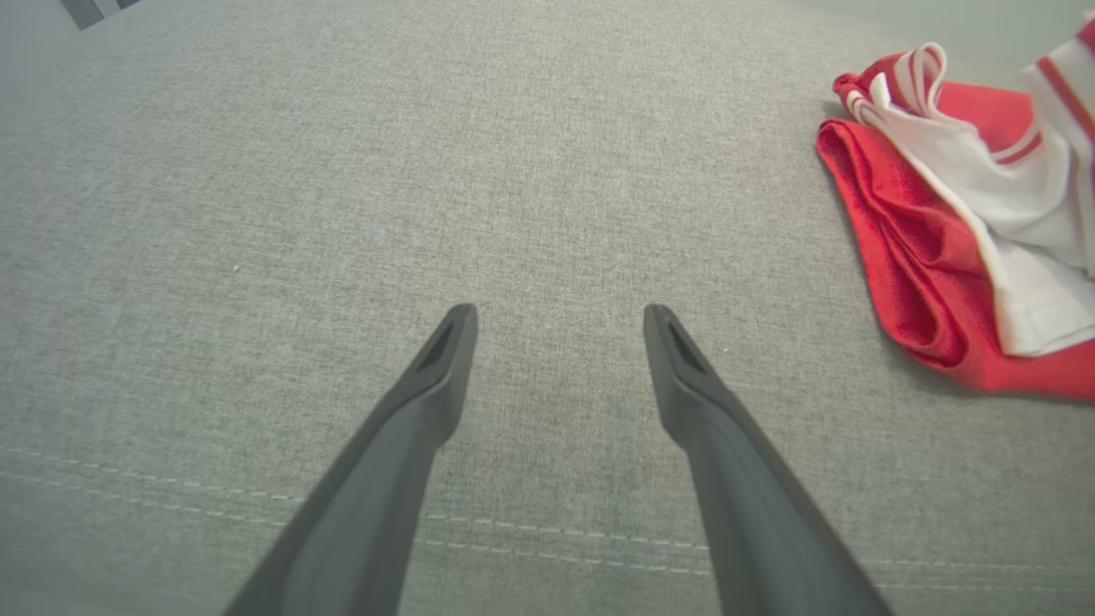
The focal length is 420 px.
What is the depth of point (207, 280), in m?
0.14
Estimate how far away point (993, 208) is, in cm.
15.1
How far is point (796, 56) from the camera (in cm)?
26.4
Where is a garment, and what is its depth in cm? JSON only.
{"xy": [929, 281], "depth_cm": 14.5}
